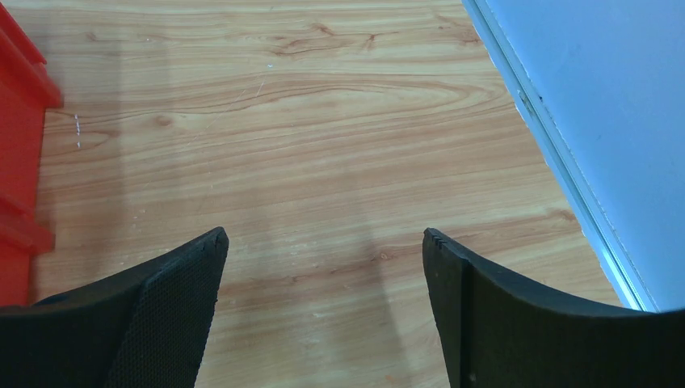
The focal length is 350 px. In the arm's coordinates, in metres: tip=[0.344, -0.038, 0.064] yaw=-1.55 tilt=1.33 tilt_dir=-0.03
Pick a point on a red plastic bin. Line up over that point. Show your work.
Red plastic bin: pixel (29, 93)
Where the gripper would land: (312, 267)
Error right in the picture: about -0.161 m
Error up in the picture: about 0.083 m
Picture right, in the arm's axes = (cos(yaw), sin(yaw)) = (cos(-1.55), sin(-1.55)) = (0.021, -1.000)
Picture up, in the arm's axes = (-sin(yaw), cos(yaw)) = (1.000, 0.021)
Move = error right * picture right + error up * picture up = -0.161 * (0.021, -1.000) + 0.083 * (1.000, 0.021) = (0.080, 0.163) m
Goal = tip + move = (0.344, -0.038) + (0.080, 0.163) = (0.424, 0.125) m
Length of the move = sqrt(0.080^2 + 0.163^2) = 0.182 m
Lined up before moving (within 0.02 m)? 0.182 >= 0.02, so no
